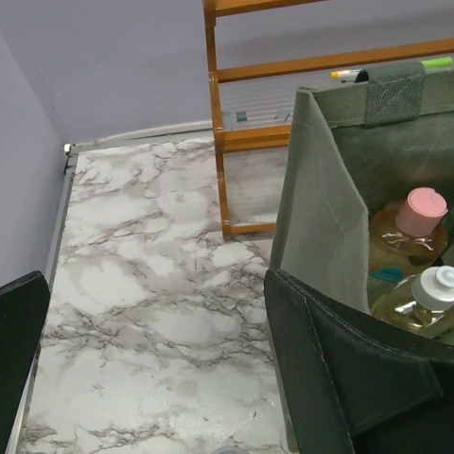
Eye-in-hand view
The pink cap at (423, 210) less wide than 1 centimeter? Format: JSON
=> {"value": false}
what depth is the white cap at (438, 288) at
[centimetres] Format: JSON
=> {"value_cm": 28.3}
